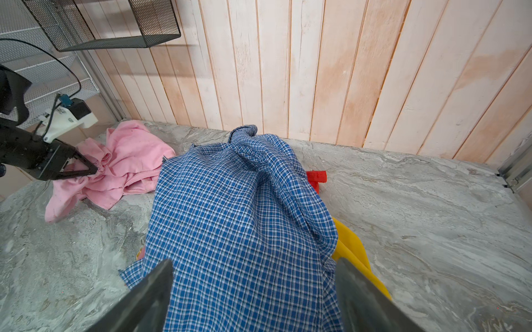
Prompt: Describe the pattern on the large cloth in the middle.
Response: It has a small blue and white checked pattern.

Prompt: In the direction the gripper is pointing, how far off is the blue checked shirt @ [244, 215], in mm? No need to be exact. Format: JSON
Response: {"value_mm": 76}

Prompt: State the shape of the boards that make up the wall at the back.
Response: Long, narrow rectangles

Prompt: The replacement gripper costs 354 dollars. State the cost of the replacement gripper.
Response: 354 dollars

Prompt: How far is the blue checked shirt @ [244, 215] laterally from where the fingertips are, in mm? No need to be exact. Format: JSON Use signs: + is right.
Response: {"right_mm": -7}

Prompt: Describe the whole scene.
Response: A blue and white checked cloth lies spread over a grey, streaked surface, with something yellow and something red partly showing from behind it. A crumpled pink cloth sits to the left near a black mechanical device, and a black mesh basket or shelf is at the upper left. A wall of pale wooden boards stands at the back.

